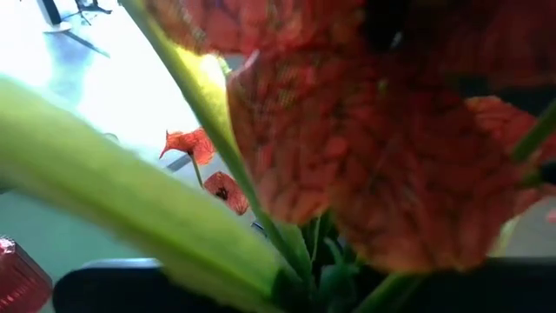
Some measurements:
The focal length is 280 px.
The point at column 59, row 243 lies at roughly 16 inches from the camera.
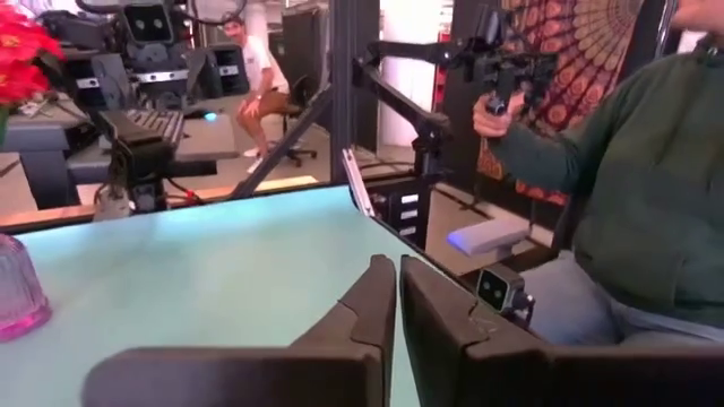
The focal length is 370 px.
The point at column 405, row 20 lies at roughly 153 inches from the camera.
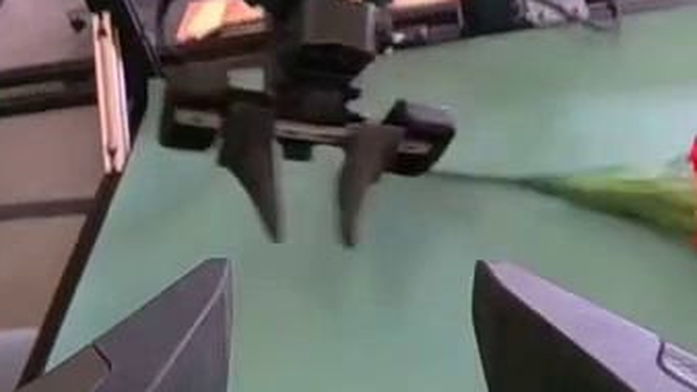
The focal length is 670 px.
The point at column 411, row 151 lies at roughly 18 inches from the camera.
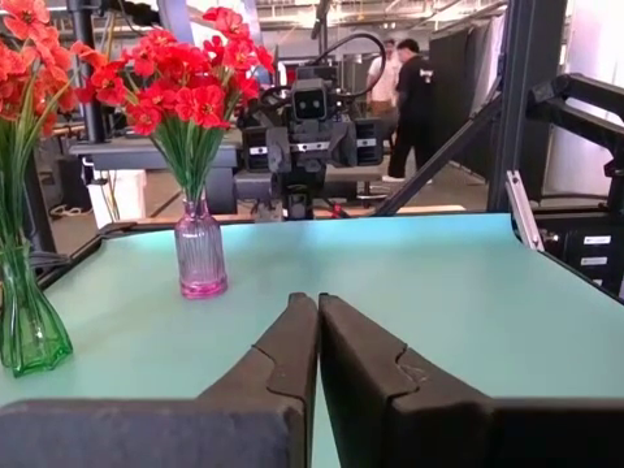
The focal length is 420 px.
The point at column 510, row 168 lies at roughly 30 inches from the camera.
